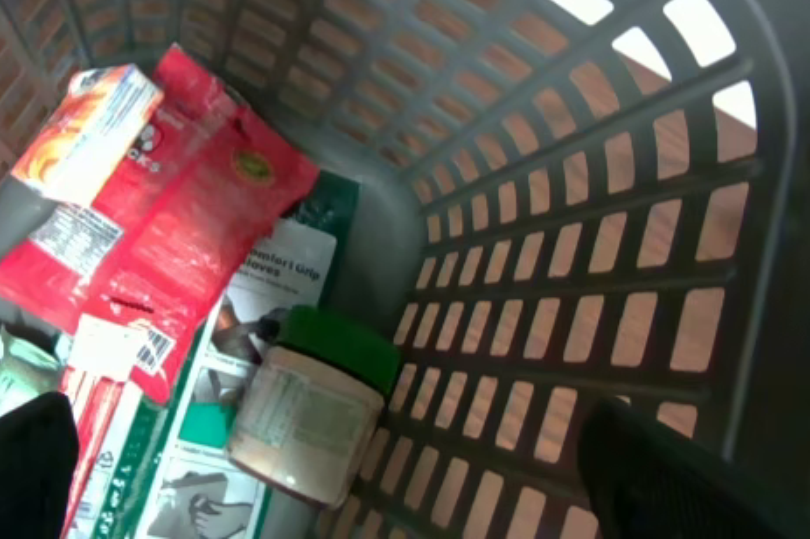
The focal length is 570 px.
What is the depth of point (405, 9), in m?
0.245
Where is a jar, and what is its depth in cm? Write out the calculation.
Pixel: (314, 399)
Endpoints: (277, 487), (347, 322)
Size in the image = √((347 − 277)² + (487 − 322)²) = 179 px
Real size ≈ 8.3 cm
Depth = focal length × real size / size in the image = 570 × 8.3 / 179 = 26.4 cm
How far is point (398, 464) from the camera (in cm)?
26.8
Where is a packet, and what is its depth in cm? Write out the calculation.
Pixel: (65, 165)
Endpoints: (44, 197), (132, 66)
Size in the image = √((132 − 44)² + (197 − 66)²) = 158 px
Real size ≈ 7.9 cm
Depth = focal length × real size / size in the image = 570 × 7.9 / 158 = 28.5 cm
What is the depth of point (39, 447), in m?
0.085
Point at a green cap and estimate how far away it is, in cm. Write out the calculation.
Pixel: (317, 335)
Endpoints: (288, 320), (397, 371)
Size in the image = √((397 − 288)² + (371 − 320)²) = 120 px
Real size ≈ 6.2 cm
Depth = focal length × real size / size in the image = 570 × 6.2 / 120 = 29.4 cm
